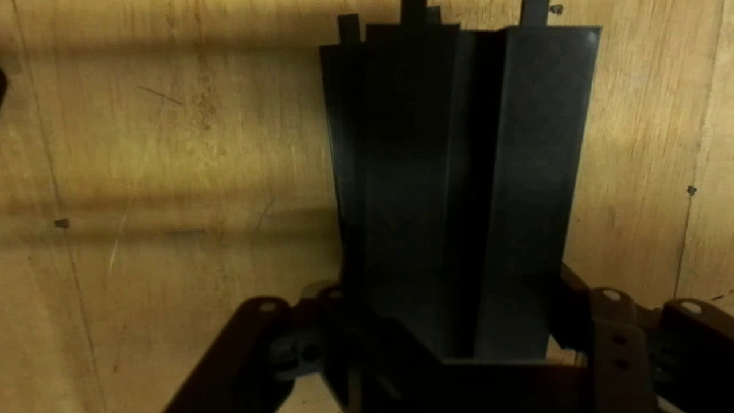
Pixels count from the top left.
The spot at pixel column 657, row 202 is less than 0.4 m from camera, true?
yes
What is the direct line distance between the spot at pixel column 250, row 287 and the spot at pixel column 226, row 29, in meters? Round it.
They're about 0.12 m apart.
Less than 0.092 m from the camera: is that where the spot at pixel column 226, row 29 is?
no
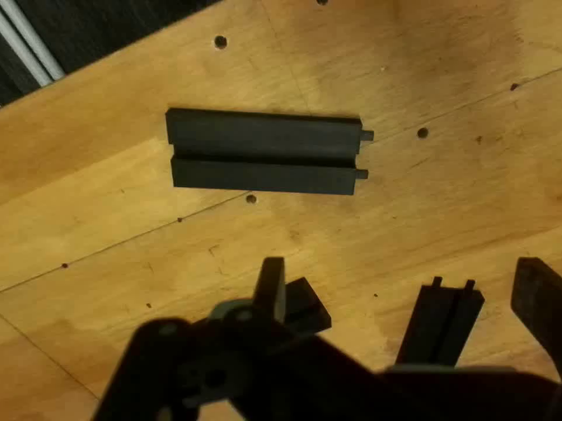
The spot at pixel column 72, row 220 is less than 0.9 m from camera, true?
yes
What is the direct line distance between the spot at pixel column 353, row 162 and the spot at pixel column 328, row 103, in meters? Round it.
They're about 0.05 m apart.
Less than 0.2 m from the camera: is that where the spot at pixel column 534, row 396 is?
yes
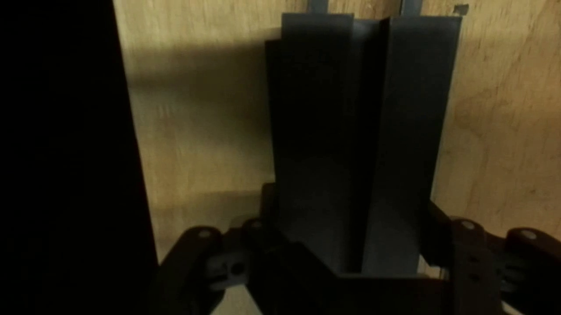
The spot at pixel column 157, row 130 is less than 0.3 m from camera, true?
yes
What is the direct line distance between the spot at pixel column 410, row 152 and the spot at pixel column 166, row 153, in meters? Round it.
They're about 0.11 m apart.
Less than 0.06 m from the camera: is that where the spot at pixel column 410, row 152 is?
no
